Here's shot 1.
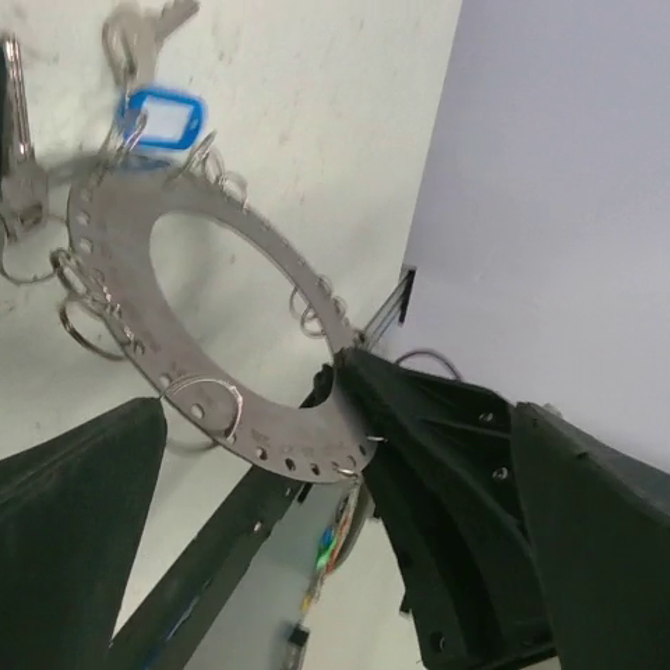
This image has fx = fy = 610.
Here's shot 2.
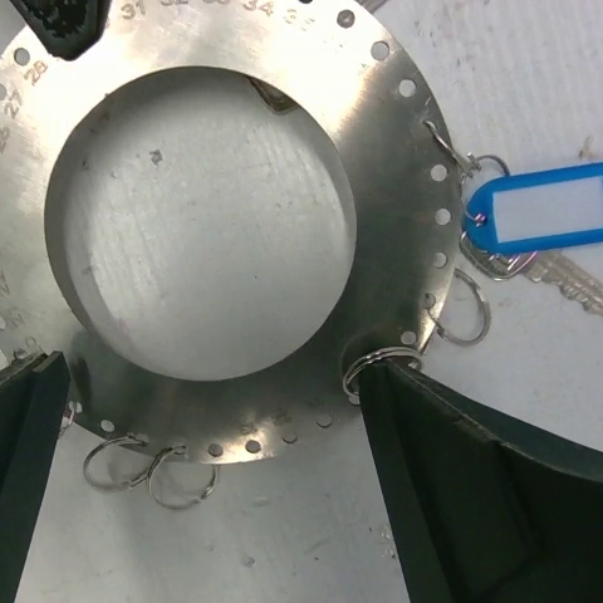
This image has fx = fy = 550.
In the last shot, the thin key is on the right.
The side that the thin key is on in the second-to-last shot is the left.
